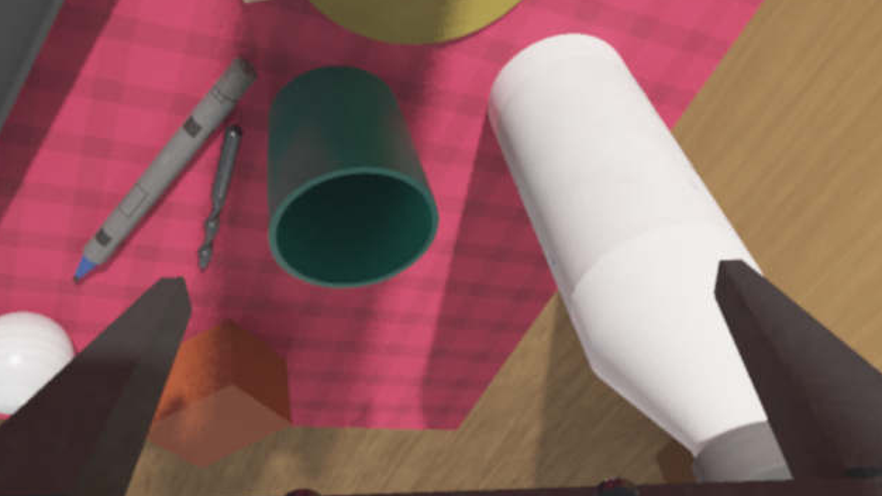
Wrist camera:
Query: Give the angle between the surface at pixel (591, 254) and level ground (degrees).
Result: 90
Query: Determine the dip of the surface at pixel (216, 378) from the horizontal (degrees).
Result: 90
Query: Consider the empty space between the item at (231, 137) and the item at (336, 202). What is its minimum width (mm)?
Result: 9
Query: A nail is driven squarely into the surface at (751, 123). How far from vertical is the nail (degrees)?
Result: 90
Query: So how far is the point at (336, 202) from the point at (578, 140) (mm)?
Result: 104
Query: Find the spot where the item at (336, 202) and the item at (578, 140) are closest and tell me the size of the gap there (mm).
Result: 34
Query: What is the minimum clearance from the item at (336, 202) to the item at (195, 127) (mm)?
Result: 12
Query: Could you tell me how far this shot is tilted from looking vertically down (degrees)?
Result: 49
